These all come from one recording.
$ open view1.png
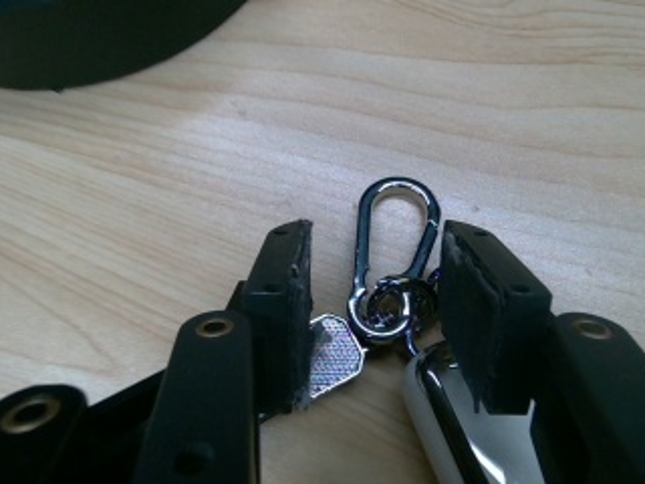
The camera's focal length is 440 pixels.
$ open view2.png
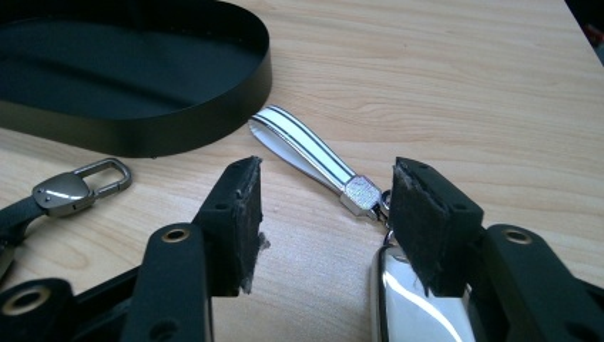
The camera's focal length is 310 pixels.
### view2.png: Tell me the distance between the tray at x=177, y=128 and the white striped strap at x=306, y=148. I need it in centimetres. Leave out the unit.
7.4

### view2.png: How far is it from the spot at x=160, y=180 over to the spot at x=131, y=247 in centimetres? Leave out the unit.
4.1

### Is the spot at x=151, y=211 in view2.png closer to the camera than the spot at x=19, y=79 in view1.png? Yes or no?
No.

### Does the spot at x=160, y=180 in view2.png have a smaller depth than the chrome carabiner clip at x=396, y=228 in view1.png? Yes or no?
No.

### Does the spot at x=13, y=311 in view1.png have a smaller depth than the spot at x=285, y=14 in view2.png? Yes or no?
Yes.

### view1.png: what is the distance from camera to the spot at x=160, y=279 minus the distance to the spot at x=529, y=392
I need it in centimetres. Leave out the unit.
4.8

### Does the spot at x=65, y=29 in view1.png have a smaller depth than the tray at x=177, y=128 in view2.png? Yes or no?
Yes.

